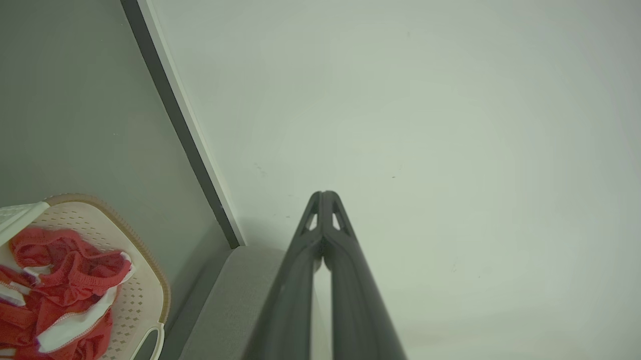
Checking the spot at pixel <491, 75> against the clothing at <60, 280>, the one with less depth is the clothing at <60, 280>.
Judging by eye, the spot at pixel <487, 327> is 107.2 centimetres from the camera.
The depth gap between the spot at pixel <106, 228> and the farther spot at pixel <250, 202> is 41.2 centimetres.
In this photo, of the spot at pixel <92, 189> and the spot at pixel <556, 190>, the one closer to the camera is the spot at pixel <92, 189>.
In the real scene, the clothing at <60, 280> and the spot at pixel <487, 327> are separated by 144.7 centimetres, point to point.
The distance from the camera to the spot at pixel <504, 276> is 88.1 centimetres.
